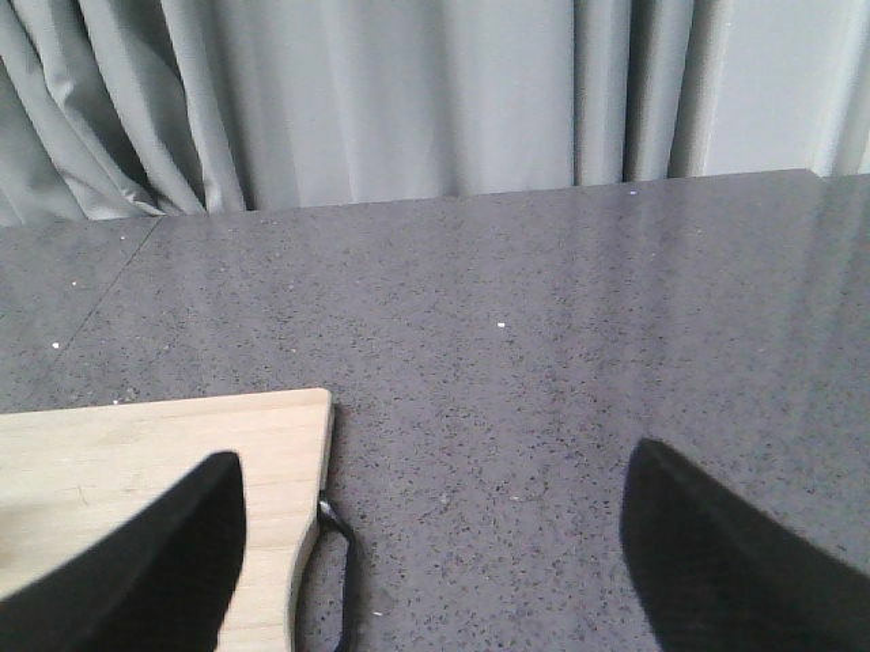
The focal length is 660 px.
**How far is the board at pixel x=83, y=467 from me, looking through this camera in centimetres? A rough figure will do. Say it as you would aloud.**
Thirty-seven centimetres.

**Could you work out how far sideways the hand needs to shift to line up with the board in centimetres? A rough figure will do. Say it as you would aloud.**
Twenty centimetres left.

